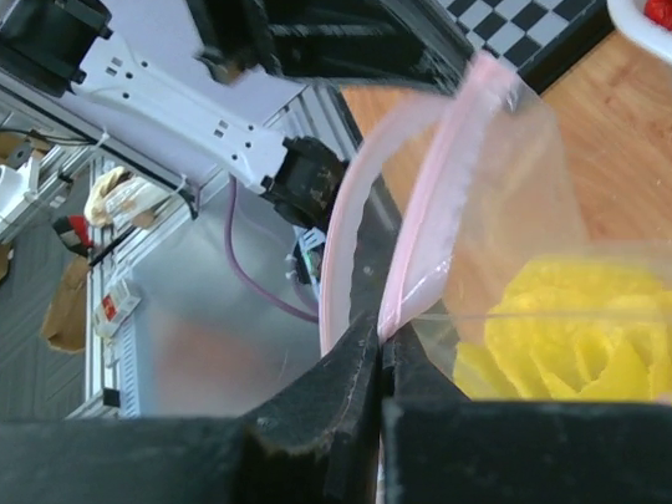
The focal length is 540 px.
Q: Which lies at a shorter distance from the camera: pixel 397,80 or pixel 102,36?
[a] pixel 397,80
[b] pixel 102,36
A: a
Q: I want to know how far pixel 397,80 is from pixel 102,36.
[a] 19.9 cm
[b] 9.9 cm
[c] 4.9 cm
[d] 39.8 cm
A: d
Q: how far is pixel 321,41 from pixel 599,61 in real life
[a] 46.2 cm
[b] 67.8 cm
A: a
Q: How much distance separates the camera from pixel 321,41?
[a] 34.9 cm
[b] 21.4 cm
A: b
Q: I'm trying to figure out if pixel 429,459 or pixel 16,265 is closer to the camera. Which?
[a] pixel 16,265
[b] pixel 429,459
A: b
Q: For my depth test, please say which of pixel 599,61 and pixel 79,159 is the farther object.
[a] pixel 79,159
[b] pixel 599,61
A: a
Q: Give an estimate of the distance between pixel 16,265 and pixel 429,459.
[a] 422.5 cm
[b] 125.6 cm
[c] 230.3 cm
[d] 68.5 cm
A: a
